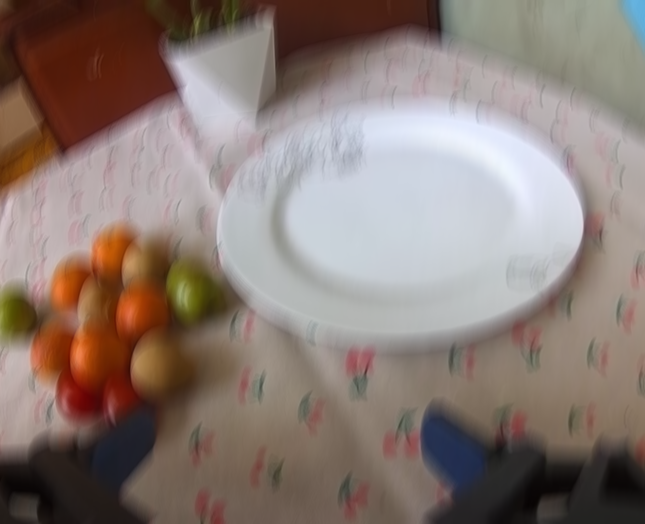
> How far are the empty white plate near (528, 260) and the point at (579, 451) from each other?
9 centimeters
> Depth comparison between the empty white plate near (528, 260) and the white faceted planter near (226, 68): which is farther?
the white faceted planter
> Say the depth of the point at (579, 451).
15 centimeters
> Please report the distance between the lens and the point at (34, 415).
19 centimeters
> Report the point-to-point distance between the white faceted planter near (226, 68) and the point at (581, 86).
31 centimeters
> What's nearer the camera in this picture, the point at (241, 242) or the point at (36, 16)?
the point at (241, 242)
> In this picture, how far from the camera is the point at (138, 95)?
41 centimeters
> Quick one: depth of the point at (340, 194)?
27 centimeters
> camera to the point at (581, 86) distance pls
35 centimeters
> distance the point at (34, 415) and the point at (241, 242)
15 centimeters
